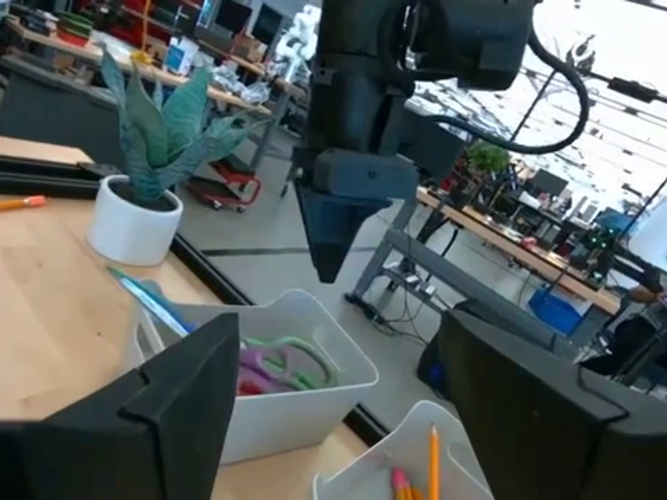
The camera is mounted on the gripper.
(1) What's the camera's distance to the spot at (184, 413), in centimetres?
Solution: Looks like 6.6 cm.
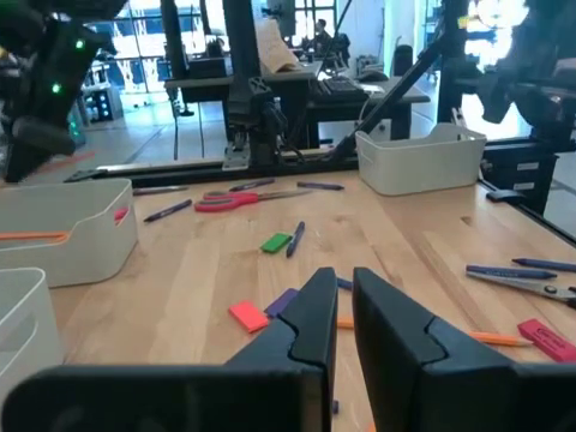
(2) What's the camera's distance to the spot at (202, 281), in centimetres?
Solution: Looks like 44.0 cm.
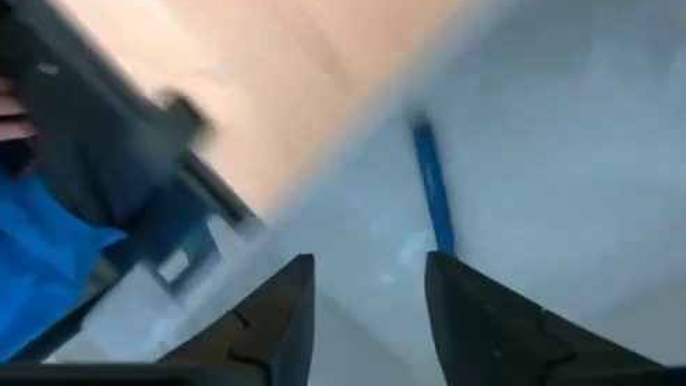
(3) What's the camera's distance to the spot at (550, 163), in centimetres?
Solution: Looks like 17.5 cm.
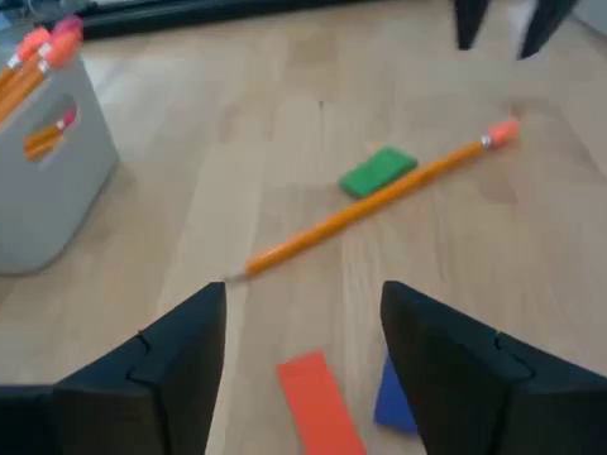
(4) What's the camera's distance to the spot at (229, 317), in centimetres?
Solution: Looks like 19.5 cm.
